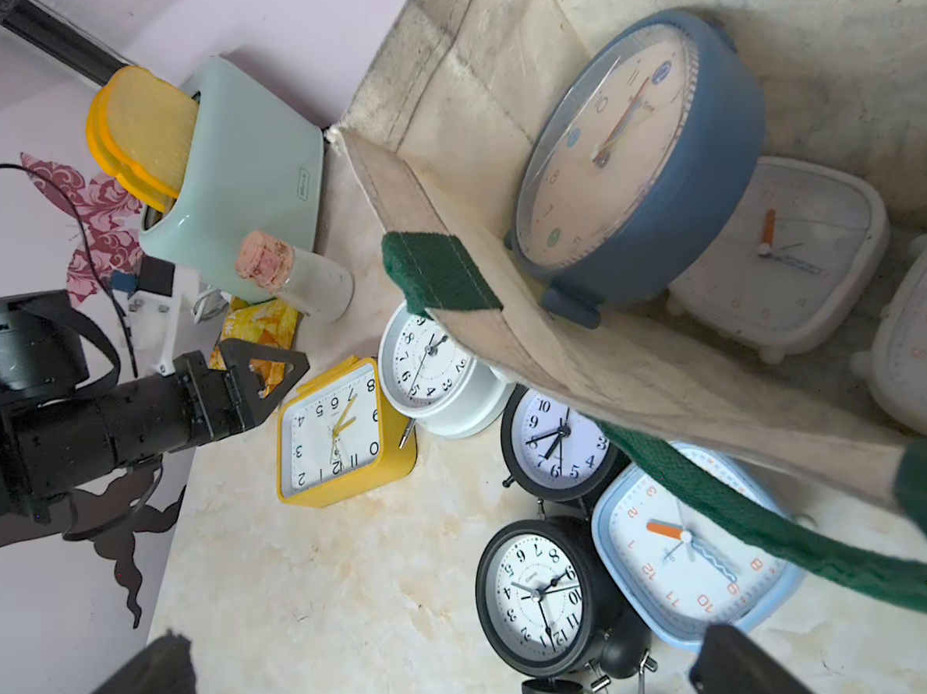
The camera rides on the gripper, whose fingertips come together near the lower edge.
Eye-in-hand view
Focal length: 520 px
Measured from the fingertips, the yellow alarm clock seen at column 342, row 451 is 40.5cm away.
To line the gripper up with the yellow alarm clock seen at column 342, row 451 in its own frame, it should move 10.0cm left and 19.7cm down.
